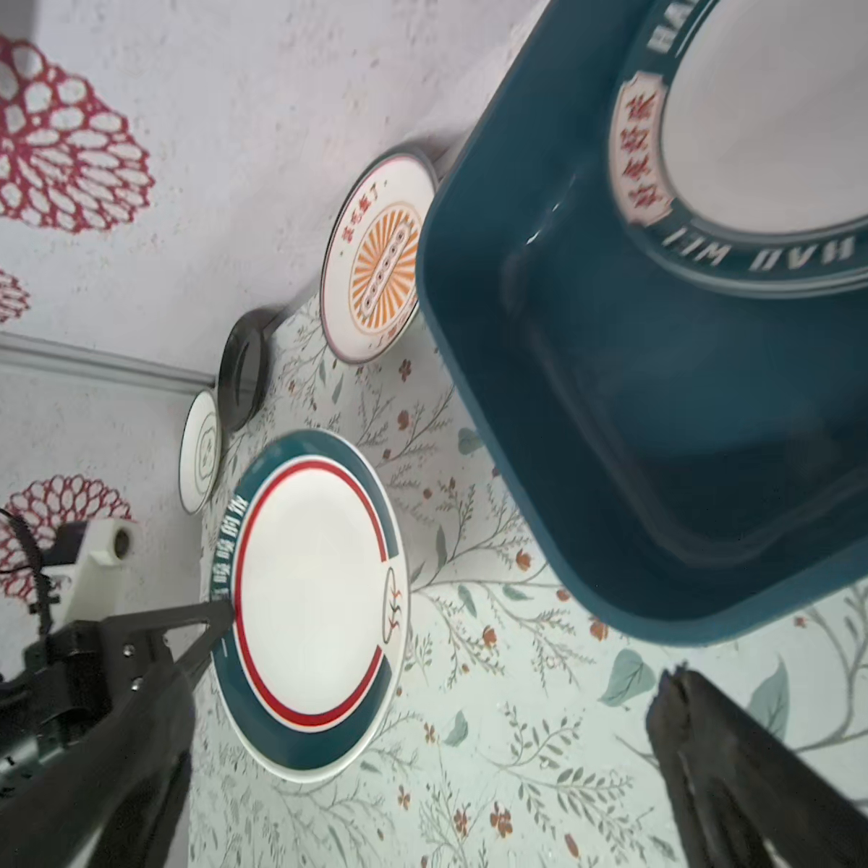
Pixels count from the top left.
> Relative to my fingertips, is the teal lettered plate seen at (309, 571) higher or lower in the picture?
higher
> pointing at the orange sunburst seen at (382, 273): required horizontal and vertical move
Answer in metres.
left by 0.041 meters, up by 0.003 meters
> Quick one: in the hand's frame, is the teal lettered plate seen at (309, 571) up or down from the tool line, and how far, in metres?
down by 0.119 meters
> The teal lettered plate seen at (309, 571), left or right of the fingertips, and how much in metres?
left by 0.072 meters
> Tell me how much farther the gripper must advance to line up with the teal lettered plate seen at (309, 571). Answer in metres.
0.162 meters
